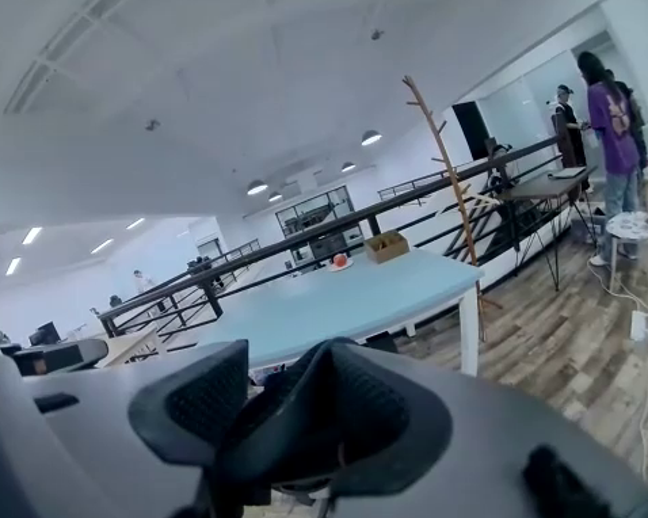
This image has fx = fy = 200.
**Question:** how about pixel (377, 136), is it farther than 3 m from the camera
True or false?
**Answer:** true

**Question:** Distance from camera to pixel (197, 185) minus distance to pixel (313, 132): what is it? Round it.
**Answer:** -1.1 m

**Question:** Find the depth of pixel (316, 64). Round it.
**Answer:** 2.7 m

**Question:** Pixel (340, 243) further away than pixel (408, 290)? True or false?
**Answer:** true

